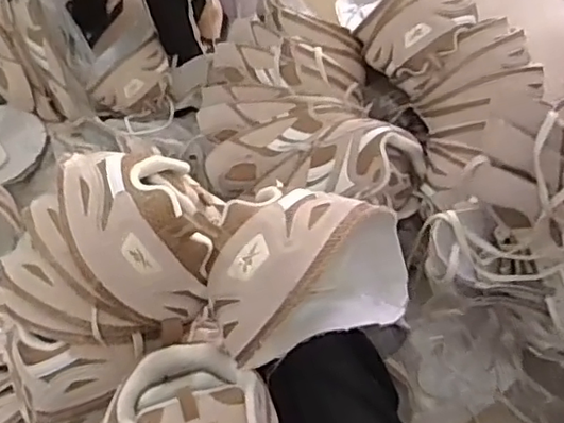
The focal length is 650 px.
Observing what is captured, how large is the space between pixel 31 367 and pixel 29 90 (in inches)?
27.71

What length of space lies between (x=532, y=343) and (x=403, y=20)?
0.453m

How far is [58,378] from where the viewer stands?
0.539 meters

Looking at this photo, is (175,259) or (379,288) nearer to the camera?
(175,259)

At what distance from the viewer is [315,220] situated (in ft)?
1.646

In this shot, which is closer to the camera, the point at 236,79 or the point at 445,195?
the point at 445,195

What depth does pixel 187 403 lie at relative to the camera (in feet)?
1.546

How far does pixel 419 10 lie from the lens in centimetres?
88.2

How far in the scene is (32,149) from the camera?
1.134 metres

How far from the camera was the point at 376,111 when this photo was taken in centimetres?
101.4

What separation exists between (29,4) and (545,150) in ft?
2.899

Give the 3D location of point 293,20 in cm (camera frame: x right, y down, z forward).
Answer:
(1.7, -27.6, 94.7)

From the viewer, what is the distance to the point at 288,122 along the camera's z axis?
87.6 cm

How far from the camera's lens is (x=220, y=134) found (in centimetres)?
91.5

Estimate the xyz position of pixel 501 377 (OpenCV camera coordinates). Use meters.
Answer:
(0.327, 0.247, 0.980)

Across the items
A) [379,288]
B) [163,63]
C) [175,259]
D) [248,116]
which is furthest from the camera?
[163,63]

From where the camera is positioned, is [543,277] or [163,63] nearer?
[543,277]

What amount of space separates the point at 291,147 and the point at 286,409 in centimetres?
41.3

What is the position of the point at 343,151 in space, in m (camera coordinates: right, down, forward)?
(0.077, -0.075, 0.822)

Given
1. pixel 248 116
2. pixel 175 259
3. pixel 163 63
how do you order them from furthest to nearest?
1. pixel 163 63
2. pixel 248 116
3. pixel 175 259

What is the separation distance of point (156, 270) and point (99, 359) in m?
0.113

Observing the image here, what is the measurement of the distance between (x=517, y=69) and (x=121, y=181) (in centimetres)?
60.7

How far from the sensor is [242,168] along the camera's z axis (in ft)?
2.952
